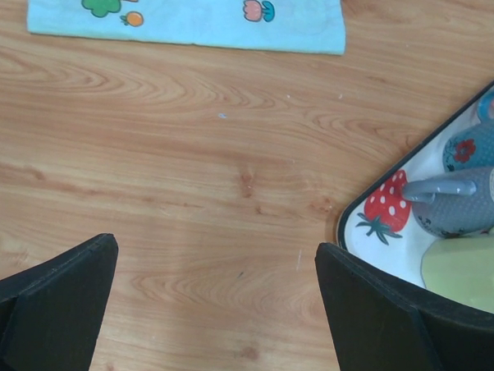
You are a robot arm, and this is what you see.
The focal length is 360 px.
**Question:** To line up with the grey mug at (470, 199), should the gripper slide right or left?
[A] left
[B] right
**Answer:** B

**Question:** Going from the strawberry-print tray at (381, 234) to the grey mug at (470, 199), what are the camera-frame left/right, up/down and forward/back distances?
[A] right by 5.8 centimeters; down by 3.8 centimeters; back by 5.6 centimeters
[B] left by 5.8 centimeters; up by 3.8 centimeters; back by 5.6 centimeters
[C] right by 5.8 centimeters; up by 3.8 centimeters; back by 5.6 centimeters
[D] left by 5.8 centimeters; down by 3.8 centimeters; back by 5.6 centimeters
**Answer:** C

